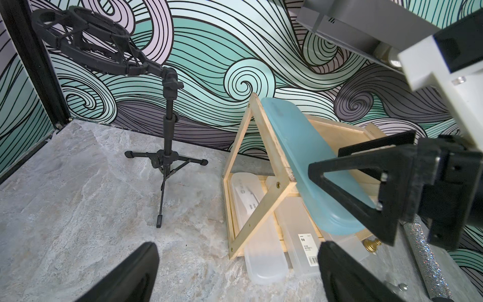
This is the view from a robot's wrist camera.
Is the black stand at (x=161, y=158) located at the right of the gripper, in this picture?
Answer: no
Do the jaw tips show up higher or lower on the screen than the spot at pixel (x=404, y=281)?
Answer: higher
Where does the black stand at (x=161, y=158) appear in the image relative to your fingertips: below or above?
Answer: above
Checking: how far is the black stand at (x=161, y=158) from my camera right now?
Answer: 338 millimeters
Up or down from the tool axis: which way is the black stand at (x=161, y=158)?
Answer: down
